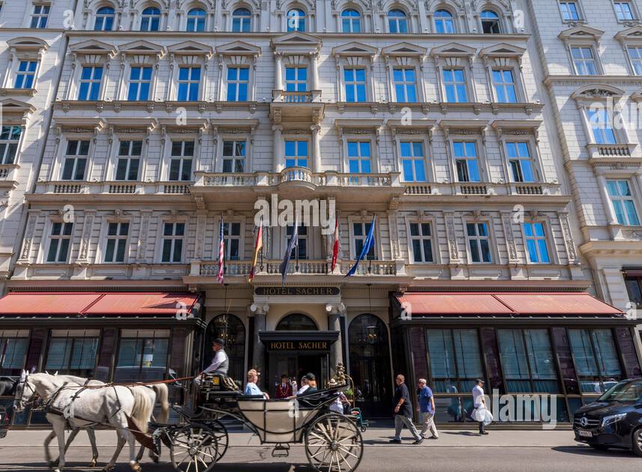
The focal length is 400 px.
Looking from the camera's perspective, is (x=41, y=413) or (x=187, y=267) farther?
(x=187, y=267)

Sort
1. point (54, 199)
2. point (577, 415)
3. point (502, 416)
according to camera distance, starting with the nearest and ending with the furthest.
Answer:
1. point (577, 415)
2. point (502, 416)
3. point (54, 199)

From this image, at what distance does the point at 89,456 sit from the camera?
29.5 ft

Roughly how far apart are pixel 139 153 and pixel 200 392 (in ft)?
49.5

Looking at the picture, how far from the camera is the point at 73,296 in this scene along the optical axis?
16108 mm

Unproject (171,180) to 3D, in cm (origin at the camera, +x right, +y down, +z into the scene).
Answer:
(-739, -271, 1911)

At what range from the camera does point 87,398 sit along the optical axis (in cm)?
745

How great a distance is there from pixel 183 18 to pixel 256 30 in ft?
14.3

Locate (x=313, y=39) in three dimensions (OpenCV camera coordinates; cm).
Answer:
(-50, -1082, 2237)

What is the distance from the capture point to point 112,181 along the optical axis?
18.4 meters

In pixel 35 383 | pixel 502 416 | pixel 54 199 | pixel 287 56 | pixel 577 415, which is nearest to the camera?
pixel 35 383

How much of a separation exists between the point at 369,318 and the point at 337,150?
8.41m

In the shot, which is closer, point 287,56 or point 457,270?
point 457,270

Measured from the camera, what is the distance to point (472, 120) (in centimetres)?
2129

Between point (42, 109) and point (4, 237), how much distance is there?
716 cm

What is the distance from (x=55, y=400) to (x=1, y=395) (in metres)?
9.44

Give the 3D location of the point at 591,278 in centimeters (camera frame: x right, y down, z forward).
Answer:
(1233, 199, 1915)

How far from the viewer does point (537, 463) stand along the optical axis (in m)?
9.01

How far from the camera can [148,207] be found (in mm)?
18298

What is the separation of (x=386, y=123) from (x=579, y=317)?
1214 centimetres

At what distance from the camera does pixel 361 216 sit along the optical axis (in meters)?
19.1

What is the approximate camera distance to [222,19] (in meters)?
23.5

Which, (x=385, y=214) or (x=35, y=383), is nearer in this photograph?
(x=35, y=383)
